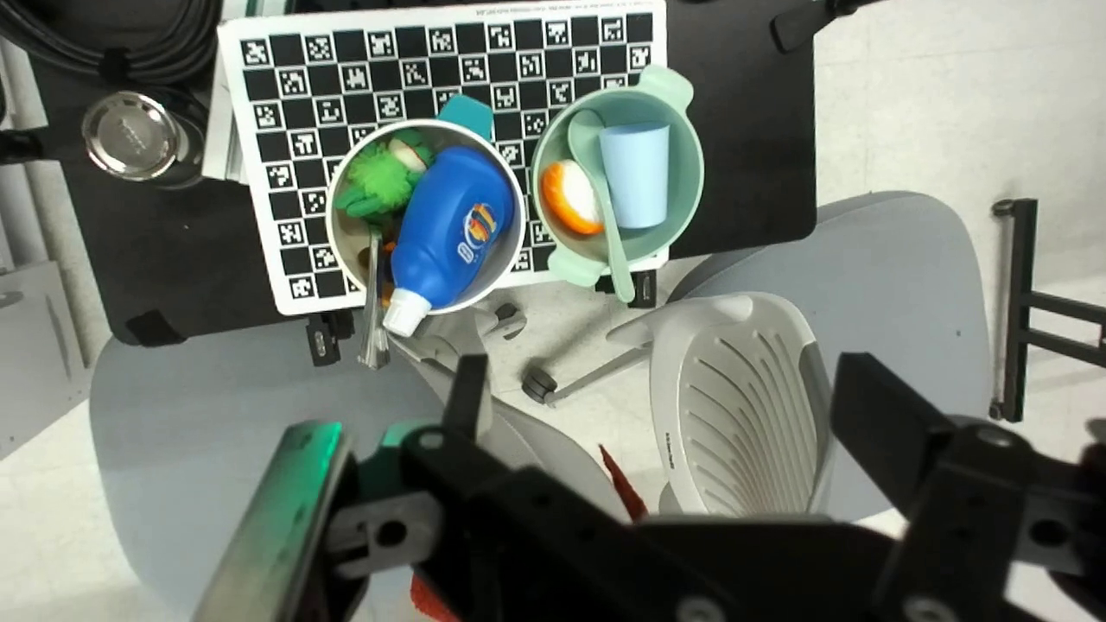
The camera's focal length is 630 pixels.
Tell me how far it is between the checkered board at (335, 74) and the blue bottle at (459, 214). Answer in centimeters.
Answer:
15.4
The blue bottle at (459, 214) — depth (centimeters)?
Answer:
45.3
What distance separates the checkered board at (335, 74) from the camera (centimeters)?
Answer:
48.6
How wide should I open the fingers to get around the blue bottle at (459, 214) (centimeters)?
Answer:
6.5
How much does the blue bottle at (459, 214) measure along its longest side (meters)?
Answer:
0.140
